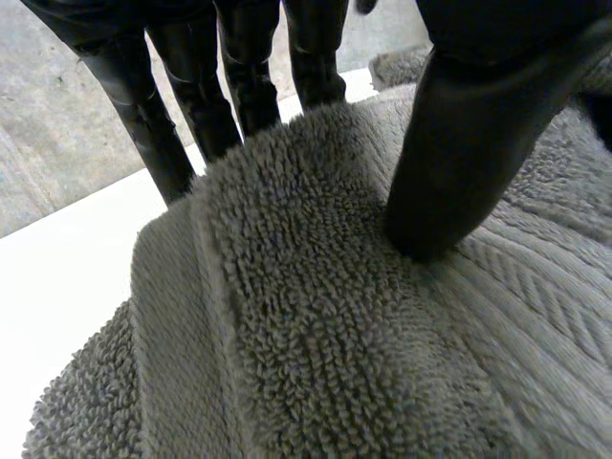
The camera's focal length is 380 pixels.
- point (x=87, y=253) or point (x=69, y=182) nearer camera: point (x=87, y=253)
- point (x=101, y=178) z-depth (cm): 55.1
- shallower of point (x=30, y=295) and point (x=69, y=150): point (x=30, y=295)
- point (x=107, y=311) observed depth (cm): 31.4
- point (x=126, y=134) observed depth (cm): 56.8
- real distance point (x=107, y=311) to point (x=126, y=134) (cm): 35.0
